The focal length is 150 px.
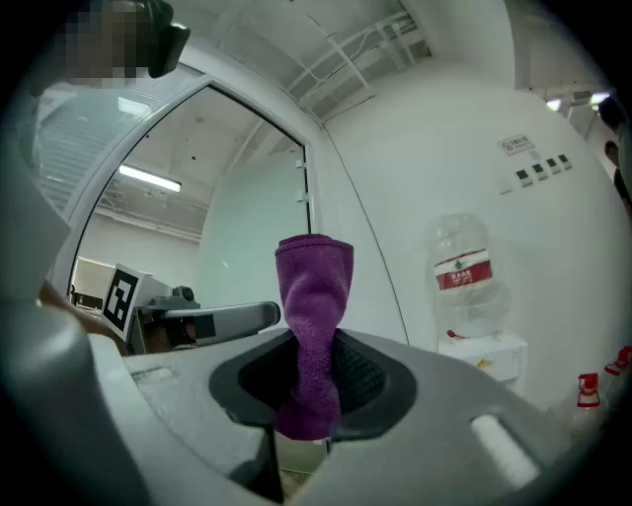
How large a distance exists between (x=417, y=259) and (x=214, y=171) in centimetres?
351.8

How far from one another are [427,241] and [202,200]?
4337 millimetres

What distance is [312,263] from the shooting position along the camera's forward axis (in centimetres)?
10.2

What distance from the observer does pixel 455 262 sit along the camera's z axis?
391mm

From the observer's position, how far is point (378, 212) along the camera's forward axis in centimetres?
88.0

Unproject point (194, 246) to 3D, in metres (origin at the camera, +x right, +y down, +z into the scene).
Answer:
(-3.152, -0.107, 3.196)

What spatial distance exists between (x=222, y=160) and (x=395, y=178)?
2.945m

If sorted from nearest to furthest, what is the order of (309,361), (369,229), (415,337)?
1. (309,361)
2. (415,337)
3. (369,229)

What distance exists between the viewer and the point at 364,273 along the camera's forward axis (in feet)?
2.833

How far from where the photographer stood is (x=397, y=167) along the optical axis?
83.9 centimetres

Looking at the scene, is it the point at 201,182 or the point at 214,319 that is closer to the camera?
the point at 214,319

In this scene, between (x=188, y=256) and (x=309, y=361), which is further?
(x=188, y=256)

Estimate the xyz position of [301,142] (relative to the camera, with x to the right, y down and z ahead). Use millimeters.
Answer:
(-129, -932, 1118)

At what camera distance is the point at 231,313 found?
11.3 cm

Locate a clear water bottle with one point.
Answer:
(463, 277)

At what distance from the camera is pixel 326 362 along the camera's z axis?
0.092 metres

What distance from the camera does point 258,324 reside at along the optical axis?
0.392 ft

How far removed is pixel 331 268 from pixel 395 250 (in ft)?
2.588

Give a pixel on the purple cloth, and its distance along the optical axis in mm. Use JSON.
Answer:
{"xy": [313, 288], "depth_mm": 101}
